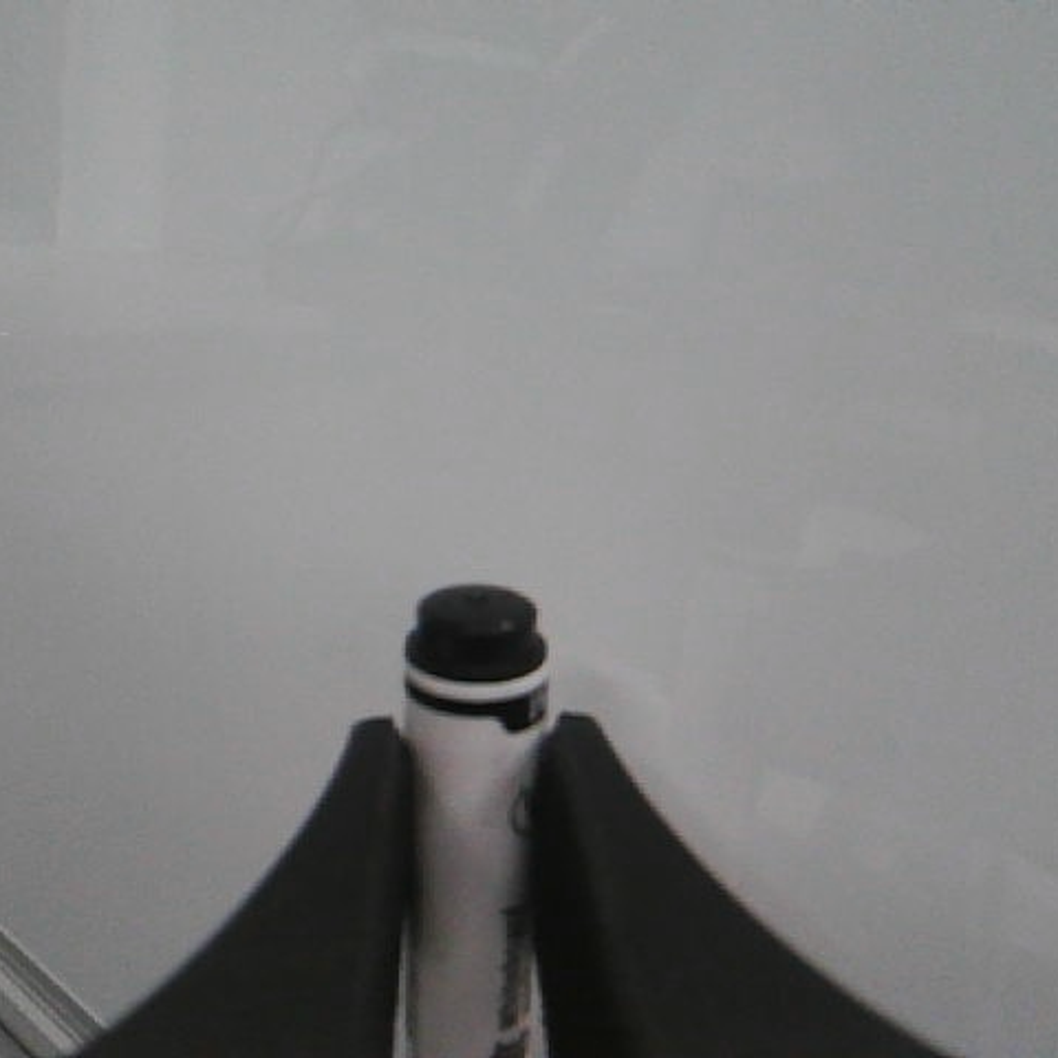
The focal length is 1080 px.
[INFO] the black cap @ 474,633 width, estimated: 1.3 centimeters
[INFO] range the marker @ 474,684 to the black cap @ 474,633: 0.5 centimeters
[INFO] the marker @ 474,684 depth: 10.8 centimeters
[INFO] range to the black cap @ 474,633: 10.8 centimeters
